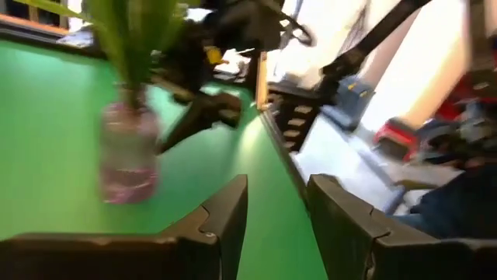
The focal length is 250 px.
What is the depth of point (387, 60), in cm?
305.5
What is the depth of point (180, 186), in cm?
33.0
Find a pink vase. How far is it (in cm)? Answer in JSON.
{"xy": [130, 124], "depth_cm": 22.1}
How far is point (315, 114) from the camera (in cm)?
75.5
